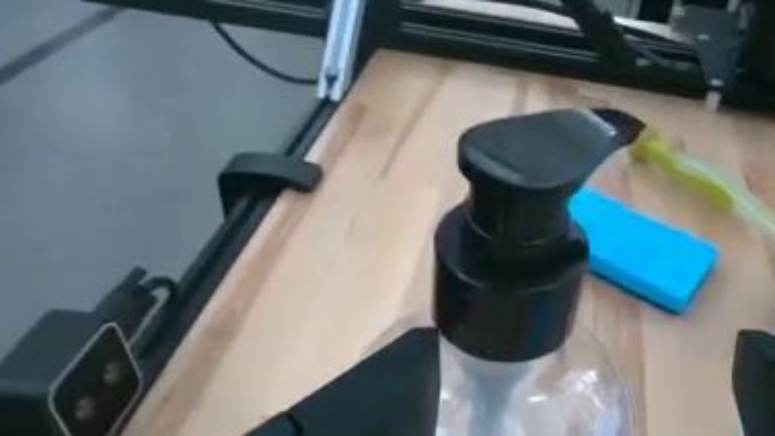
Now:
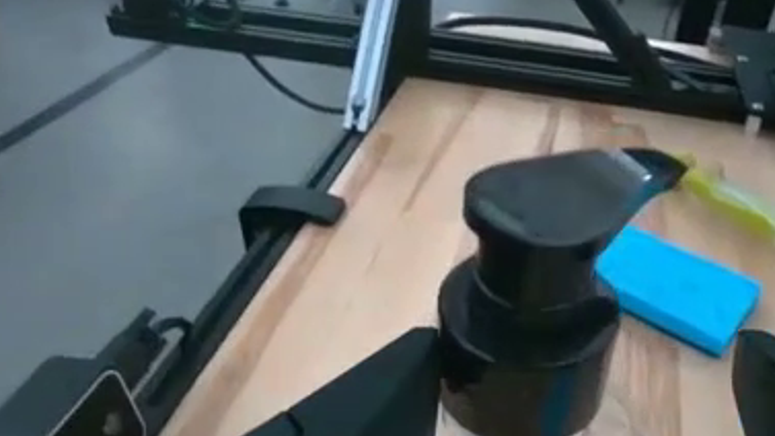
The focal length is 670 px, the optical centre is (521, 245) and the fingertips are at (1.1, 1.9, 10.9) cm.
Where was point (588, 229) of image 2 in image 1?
[562, 174]
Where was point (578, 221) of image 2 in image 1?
[554, 167]
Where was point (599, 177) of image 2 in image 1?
[571, 132]
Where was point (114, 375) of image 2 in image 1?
[113, 327]
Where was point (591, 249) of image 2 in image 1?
[563, 192]
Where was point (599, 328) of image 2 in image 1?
[570, 262]
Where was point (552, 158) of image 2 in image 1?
[530, 116]
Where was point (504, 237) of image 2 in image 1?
[491, 180]
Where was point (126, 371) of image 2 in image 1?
[123, 323]
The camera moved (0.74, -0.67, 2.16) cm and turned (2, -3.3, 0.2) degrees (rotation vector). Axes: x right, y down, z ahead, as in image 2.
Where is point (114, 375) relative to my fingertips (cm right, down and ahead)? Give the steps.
In image 1: (113, 327)
Lens distortion: small
Corrected for the turn = (113, 327) rotated by (-2, 3.3, -0.2) degrees = (163, 349)
Parallax in x = 163 - 114 = 49 px
Pixels from centre = 163 - 521 = -358 px
Depth = (focal length * move right - pixels from centre * move ahead) / parallax = (670 * 0.74 - (-358) * 2.16) / 49 = (495.8 - (-773.28)) / 49 = 1269.08 / 49 = 25.9 cm
Right of the camera ~ -15.9 cm
Down from the camera ~ 5.1 cm
Offset = (right, down, depth) - fingertips = (-15.9, 5.1, 25.9) - (1.1, 1.9, 10.9) = (-17.0, 3.2, 15.0) cm
Is that point where the fingertips would close? no
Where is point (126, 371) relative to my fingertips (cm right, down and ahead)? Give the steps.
In image 1: (123, 323)
Lens distortion: small
Corrected for the turn = (123, 323) rotated by (-2, 3.3, -0.2) degrees = (172, 345)
Parallax in x = 172 - 126 = 46 px
Pixels from centre = 172 - 521 = -349 px
Depth = (focal length * move right - pixels from centre * move ahead) / parallax = (670 * 0.74 - (-349) * 2.16) / 46 = (495.8 - (-753.84)) / 46 = 1249.64 / 46 = 27.2 cm
Right of the camera ~ -16.2 cm
Down from the camera ~ 5.2 cm
Offset = (right, down, depth) - fingertips = (-16.2, 5.2, 27.2) - (1.1, 1.9, 10.9) = (-17.3, 3.3, 16.3) cm
Is that point where the fingertips would close? no
